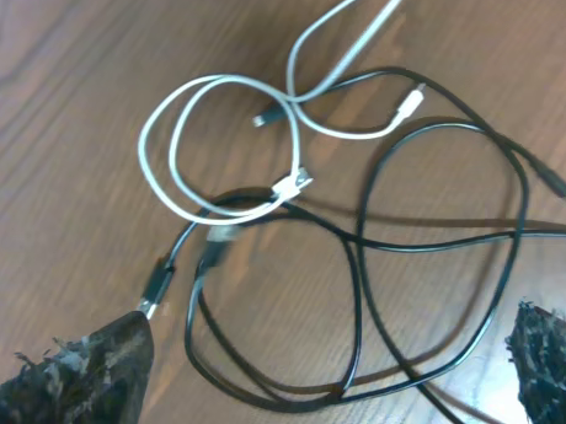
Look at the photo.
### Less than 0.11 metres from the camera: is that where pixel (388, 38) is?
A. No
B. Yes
A

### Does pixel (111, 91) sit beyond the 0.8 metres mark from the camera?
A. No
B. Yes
A

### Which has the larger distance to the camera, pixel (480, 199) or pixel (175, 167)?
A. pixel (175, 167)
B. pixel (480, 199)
A

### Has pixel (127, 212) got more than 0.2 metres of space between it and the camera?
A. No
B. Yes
B

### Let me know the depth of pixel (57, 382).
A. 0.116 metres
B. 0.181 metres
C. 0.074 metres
C

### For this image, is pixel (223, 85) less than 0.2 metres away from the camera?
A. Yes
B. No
B

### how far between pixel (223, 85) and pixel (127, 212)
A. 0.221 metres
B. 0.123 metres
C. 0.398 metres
B

